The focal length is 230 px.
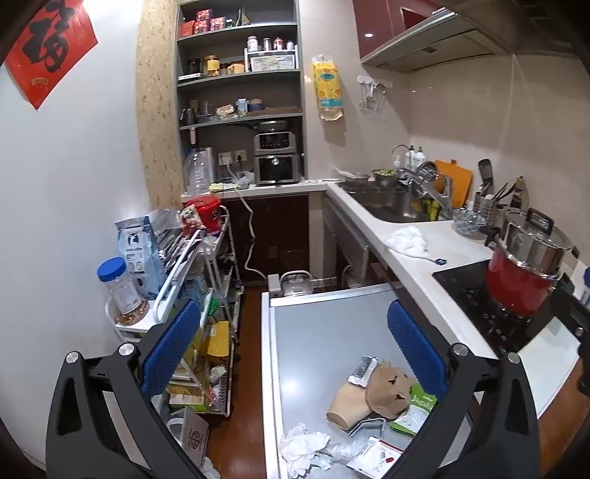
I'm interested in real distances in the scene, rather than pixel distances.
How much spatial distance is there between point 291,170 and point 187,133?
0.708m

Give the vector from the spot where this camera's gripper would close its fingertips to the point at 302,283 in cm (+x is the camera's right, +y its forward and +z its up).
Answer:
(6.5, 137.8, -24.7)

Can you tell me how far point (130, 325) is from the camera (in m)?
0.472

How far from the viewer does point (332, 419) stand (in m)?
0.296

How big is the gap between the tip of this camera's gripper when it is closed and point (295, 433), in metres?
0.338

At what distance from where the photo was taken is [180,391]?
0.646 meters

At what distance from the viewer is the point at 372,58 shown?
91.3cm

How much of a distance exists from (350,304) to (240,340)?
978 millimetres

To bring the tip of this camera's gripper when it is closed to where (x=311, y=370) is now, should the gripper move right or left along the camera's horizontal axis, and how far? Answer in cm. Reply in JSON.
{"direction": "right", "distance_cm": 3.9}

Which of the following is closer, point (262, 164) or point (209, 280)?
point (209, 280)

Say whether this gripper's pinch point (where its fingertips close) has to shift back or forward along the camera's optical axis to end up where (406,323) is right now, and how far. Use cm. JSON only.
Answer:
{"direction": "back", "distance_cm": 4.0}

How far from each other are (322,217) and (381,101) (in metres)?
0.874

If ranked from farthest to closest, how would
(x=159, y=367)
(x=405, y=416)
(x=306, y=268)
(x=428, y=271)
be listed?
1. (x=306, y=268)
2. (x=428, y=271)
3. (x=405, y=416)
4. (x=159, y=367)

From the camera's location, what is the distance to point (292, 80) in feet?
3.995

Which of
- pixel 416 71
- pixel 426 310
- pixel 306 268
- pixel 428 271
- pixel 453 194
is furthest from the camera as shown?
pixel 306 268

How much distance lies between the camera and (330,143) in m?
1.269

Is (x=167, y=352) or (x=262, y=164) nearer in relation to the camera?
(x=167, y=352)

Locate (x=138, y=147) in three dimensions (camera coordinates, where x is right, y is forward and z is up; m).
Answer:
(-0.598, 0.678, 0.363)

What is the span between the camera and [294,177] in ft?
4.294

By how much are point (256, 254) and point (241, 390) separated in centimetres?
90.4

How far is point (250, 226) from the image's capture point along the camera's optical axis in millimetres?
1396

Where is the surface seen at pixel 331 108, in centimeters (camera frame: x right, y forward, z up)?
(21.3, 107.3, 72.7)

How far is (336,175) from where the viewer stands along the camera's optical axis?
136.0 centimetres

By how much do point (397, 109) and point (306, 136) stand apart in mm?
648

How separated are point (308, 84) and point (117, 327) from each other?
1444 millimetres

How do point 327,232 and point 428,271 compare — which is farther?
point 327,232

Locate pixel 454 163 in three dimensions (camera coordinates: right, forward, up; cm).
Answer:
(84.7, 91.0, 40.7)
